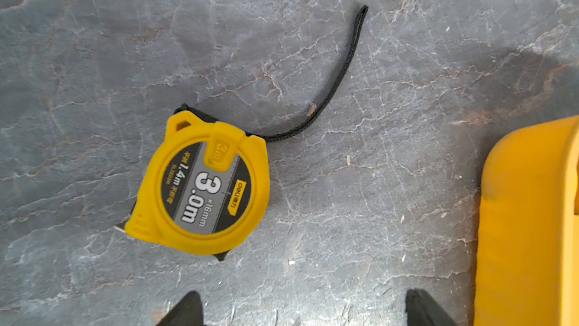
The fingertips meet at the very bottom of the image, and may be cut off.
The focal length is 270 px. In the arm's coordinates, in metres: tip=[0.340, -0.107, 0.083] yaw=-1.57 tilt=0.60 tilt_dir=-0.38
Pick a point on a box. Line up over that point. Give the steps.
Box: at (520, 234)
Spot straight below the gripper: (272, 254)
Gap right in the image ≈ 0.138 m
Gap up in the image ≈ 0.011 m
Image right, in the arm's axes = (cos(yaw), sin(yaw)) = (cos(-1.57), sin(-1.57)) = (0.001, -1.000)
Image up, in the arm's axes = (-sin(yaw), cos(yaw)) = (1.000, 0.001)
Move = gap right × image right + gap up × image up = 0.138 × (0.001, -1.000) + 0.011 × (1.000, 0.001) = (0.011, -0.138) m
New position = tip + move = (0.340, -0.107) + (0.011, -0.138) = (0.351, -0.245) m
Length of the move = √(0.011² + (-0.138)²) = 0.138 m
Lined up to begin with (within 0.02 m)? 0.138 ≥ 0.02, so no
